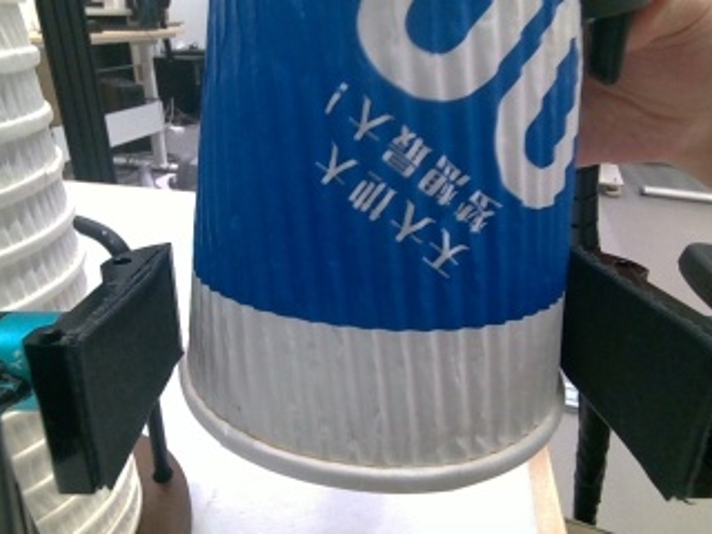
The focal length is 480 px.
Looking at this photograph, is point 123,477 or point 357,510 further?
point 357,510

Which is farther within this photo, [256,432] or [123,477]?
[123,477]

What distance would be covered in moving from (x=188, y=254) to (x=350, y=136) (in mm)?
389

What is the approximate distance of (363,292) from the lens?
0.250 ft

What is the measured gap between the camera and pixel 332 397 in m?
0.081

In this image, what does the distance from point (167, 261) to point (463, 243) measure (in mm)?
57

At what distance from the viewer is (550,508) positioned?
8.78 inches

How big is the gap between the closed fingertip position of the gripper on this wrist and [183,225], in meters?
0.412

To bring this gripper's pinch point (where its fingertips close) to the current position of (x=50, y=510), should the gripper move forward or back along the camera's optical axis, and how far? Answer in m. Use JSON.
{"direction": "forward", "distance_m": 0.020}

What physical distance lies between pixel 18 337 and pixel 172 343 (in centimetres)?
2.8

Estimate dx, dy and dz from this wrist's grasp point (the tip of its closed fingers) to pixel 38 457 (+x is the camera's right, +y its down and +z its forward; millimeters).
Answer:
(-90, 46, 15)

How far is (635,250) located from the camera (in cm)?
201.3

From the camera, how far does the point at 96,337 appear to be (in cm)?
6.6

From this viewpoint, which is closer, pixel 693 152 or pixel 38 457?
pixel 38 457

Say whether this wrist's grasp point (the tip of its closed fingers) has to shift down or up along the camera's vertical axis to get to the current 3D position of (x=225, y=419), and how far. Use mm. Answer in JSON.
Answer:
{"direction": "down", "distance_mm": 21}

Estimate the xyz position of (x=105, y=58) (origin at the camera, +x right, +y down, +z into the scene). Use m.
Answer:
(-1.402, -1.166, 2.592)

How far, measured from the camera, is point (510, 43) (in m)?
0.071

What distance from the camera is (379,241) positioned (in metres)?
0.068

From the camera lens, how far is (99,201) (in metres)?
0.531

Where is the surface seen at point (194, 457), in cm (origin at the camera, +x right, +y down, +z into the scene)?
(-8.0, 9.4, 23.3)

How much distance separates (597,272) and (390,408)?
44 millimetres

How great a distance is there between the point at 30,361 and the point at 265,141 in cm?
4.6

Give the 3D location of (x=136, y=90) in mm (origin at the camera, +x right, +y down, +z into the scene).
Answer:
(-1240, -1001, 2635)

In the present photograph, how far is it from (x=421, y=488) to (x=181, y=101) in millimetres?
4143

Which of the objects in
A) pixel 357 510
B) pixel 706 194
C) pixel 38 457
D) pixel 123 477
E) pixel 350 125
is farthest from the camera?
pixel 706 194

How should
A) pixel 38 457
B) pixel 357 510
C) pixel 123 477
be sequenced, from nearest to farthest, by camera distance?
pixel 38 457 < pixel 123 477 < pixel 357 510

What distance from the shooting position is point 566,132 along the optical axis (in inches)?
2.91
